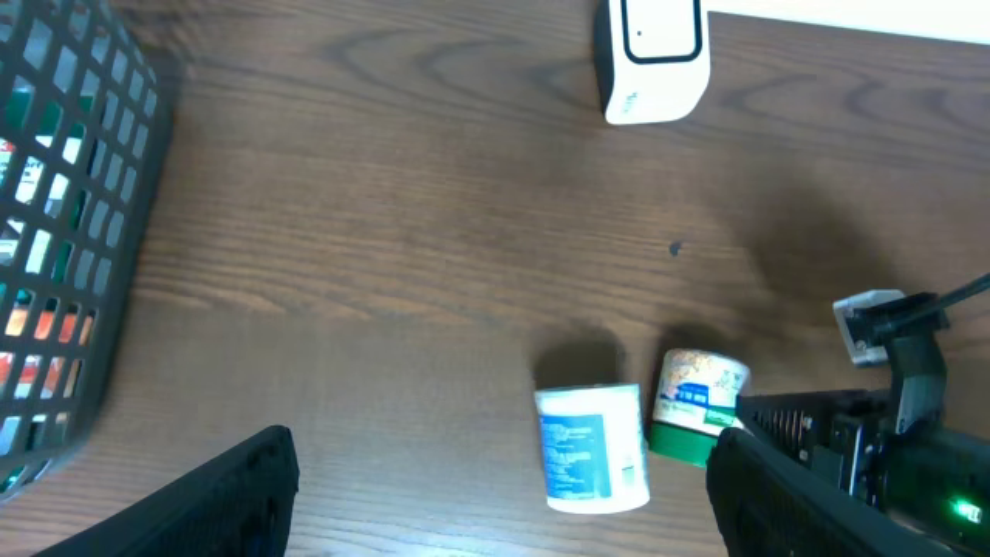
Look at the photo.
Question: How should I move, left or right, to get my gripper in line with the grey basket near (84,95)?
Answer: left

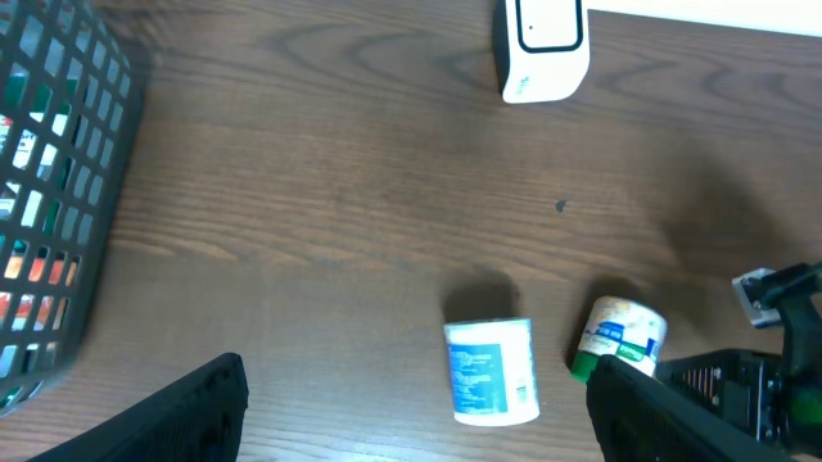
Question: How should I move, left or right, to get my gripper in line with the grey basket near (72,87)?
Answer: left

